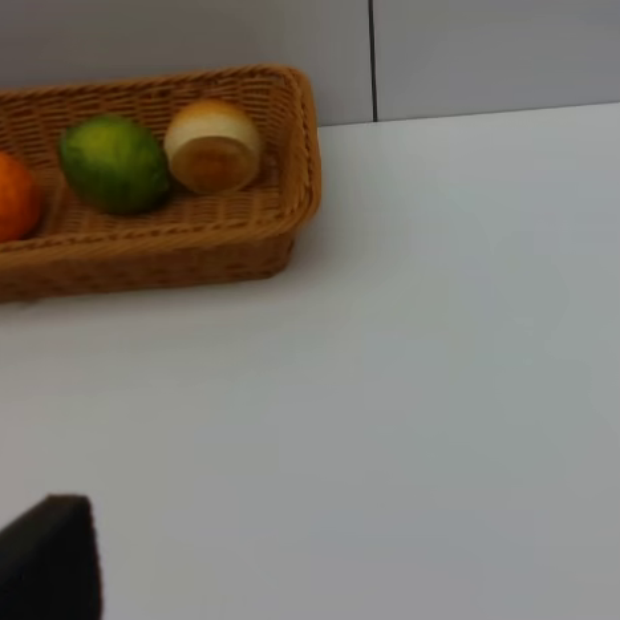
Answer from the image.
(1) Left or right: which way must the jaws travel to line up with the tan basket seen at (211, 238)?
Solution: Left for the tan basket.
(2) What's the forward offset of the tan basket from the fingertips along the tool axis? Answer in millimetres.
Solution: The tan basket is 371 millimetres ahead.
